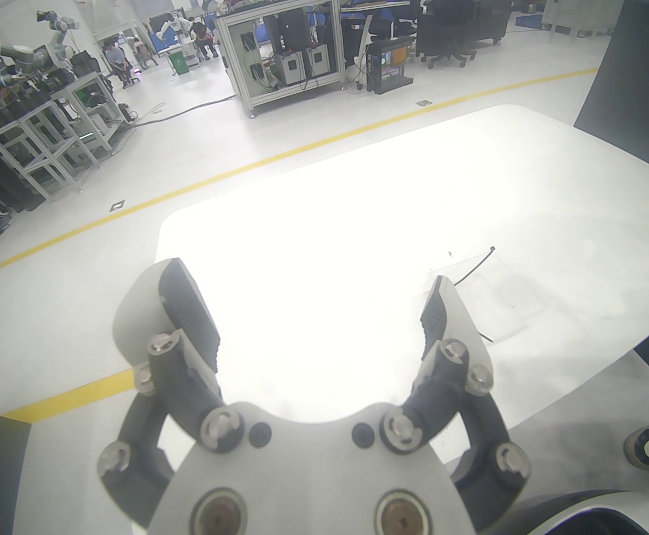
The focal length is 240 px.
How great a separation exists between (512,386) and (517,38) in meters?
5.96

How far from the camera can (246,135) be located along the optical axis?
2.54 metres

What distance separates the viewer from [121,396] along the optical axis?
106.0 centimetres

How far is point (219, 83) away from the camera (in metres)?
4.29

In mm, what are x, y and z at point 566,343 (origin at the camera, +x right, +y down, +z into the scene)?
(290, 88, 261)

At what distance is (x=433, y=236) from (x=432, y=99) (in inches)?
108.17

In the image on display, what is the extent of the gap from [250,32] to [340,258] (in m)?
3.16

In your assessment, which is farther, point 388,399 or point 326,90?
point 326,90

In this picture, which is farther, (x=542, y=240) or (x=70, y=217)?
(x=70, y=217)

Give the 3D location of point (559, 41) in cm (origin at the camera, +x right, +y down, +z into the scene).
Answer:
(390.7, -362.7, 328.7)

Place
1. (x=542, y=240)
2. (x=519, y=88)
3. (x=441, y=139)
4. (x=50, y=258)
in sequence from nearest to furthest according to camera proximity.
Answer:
1. (x=542, y=240)
2. (x=441, y=139)
3. (x=50, y=258)
4. (x=519, y=88)

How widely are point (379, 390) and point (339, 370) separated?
0.165ft

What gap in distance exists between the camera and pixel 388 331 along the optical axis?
0.31 meters

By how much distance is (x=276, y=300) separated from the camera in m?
0.37

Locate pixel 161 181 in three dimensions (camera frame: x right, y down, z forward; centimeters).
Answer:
(-144.8, -80.8, 223.2)

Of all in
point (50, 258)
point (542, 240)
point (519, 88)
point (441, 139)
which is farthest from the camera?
point (519, 88)

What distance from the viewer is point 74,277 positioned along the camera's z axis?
1594 millimetres

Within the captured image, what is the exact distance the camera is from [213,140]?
2629 millimetres

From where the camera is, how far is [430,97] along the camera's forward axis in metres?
2.40

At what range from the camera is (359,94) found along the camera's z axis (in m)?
2.76

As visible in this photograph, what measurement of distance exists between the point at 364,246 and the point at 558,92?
337.1cm

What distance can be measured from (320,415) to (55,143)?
4266mm

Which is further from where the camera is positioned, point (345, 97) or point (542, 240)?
point (345, 97)
